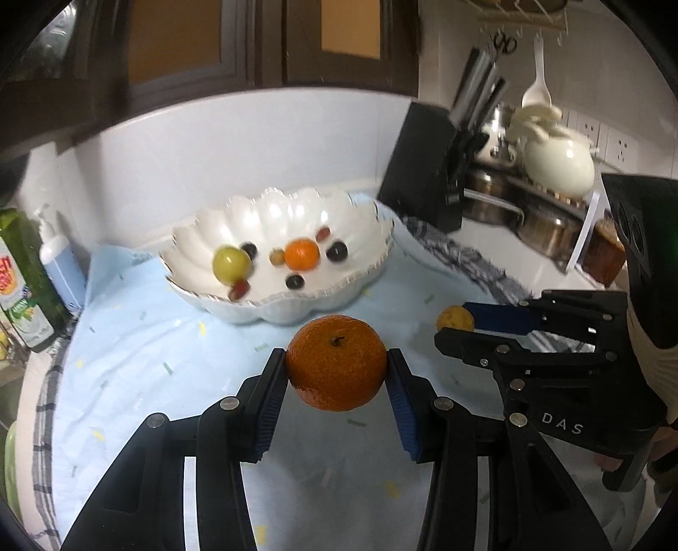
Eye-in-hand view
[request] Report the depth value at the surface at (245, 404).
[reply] 7.5 cm
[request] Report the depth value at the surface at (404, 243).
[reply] 39.2 cm
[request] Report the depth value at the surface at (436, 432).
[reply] 6.5 cm
